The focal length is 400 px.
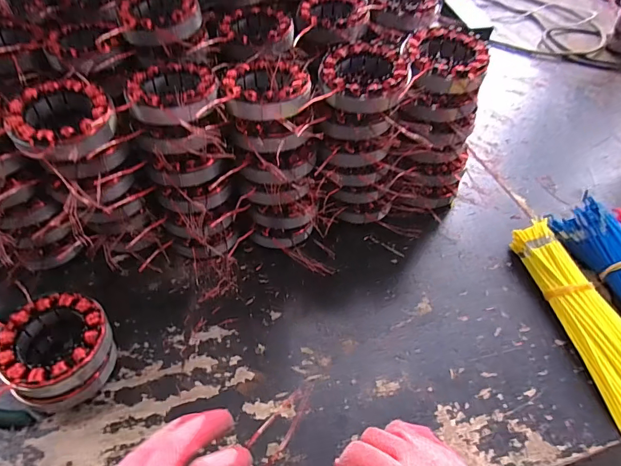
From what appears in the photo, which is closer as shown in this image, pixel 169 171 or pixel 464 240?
pixel 169 171

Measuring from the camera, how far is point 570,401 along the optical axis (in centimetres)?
38.3

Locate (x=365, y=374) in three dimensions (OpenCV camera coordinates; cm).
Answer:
(5.2, 13.5, 38.7)

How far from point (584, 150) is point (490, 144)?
0.464 ft

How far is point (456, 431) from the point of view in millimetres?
357

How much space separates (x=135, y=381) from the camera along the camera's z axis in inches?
14.26

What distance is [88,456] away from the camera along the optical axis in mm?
318

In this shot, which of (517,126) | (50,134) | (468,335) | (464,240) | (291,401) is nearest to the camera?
(50,134)

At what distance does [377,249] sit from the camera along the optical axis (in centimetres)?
49.1

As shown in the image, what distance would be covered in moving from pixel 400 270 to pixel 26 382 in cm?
37.8

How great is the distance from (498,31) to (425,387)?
844mm

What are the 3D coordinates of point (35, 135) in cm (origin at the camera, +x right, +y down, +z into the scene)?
(-22.6, -8.0, 30.9)

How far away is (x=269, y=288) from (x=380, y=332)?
127mm

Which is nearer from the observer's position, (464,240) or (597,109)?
(464,240)

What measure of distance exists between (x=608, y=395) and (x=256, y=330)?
329 millimetres

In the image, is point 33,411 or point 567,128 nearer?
point 33,411

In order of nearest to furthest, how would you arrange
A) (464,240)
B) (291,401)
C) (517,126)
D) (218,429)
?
1. (218,429)
2. (291,401)
3. (464,240)
4. (517,126)

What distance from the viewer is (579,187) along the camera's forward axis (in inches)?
22.76

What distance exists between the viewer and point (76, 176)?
337 millimetres

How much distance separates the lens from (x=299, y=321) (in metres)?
0.419

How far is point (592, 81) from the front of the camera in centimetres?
77.4

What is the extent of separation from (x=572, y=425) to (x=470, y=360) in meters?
0.091

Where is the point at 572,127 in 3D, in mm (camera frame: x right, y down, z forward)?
(418, -169, 678)
